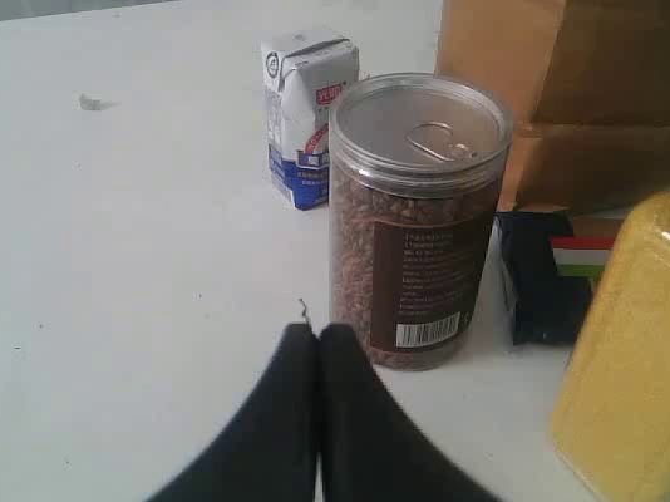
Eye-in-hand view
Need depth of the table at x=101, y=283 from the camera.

0.347 metres

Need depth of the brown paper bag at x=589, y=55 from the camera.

0.303 metres

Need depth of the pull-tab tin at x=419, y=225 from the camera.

0.242 metres

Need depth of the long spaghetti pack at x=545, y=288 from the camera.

0.317 metres

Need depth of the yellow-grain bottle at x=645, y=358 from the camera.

0.213 metres

